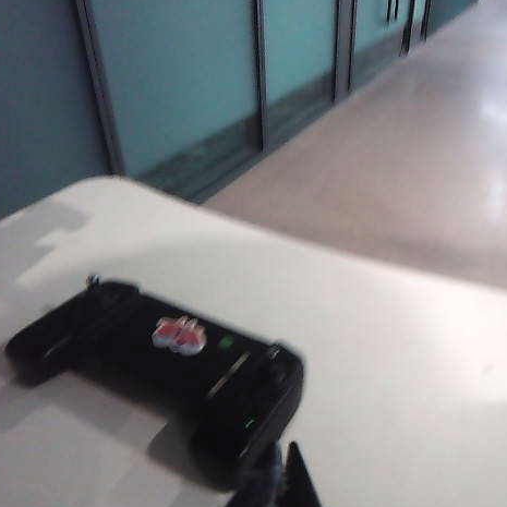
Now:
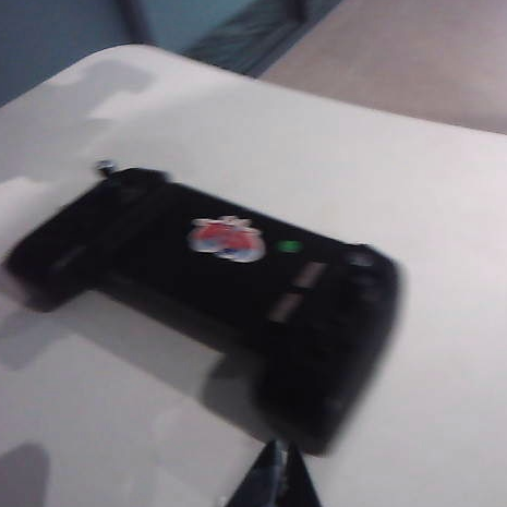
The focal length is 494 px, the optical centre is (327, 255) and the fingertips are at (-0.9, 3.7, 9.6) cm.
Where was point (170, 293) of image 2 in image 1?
[134, 373]
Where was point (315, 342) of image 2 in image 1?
[236, 410]
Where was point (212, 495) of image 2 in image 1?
out of view
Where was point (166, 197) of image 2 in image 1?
[134, 304]
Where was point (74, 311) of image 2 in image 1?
[53, 386]
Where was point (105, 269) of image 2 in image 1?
[83, 355]
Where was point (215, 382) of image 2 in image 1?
[160, 440]
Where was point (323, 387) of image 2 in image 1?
[238, 443]
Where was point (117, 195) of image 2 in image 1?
[98, 300]
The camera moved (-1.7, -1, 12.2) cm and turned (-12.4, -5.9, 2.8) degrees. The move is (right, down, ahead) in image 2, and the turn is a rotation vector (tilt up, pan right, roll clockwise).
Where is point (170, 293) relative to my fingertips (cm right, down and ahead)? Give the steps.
In image 1: (134, 373)
Lens distortion: small
Without the rotation = (134, 373) rotated by (12.4, 5.9, -2.8) degrees = (198, 269)
Shift in x = 198 - 170 = 28 px
Pixels from centre = 198 - 327 = -129 px
Depth = (focal length * move right - pixels from centre * move ahead) / shift = (494 * (-1.7) - (-129) * 12.2) / 28 = (-839.8 - (-1573.8)) / 28 = 734 / 28 = 26.2 cm
Right of the camera = (x - centre x) * depth / focal length = (170 - 327) * 26.2 / 494 = -8.3 cm
Down from the camera = (y - centre y) * depth / focal length = (293 - 255) * 26.2 / 494 = 2.0 cm
Offset = (right, down, depth) - fingertips = (-8.3, 2.0, 26.2) - (-0.9, 3.7, 9.6) = (-7.4, -1.7, 16.6) cm
Between the fingers? no
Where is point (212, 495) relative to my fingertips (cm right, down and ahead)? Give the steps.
In image 1: out of view, so can't triangulate
Depth ≈ 22.2 cm
Right of the camera = (x - centre x) * depth / focal length = (212 - 327) * 22.2 / 494 = -5.2 cm
Down from the camera = (y - centre y) * depth / focal length = (495 - 255) * 22.2 / 494 = 10.8 cm
Offset = (right, down, depth) - fingertips = (-5.2, 10.8, 22.2) - (-0.9, 3.7, 9.6) = (-4.3, 7.1, 12.6) cm
Between the fingers? no
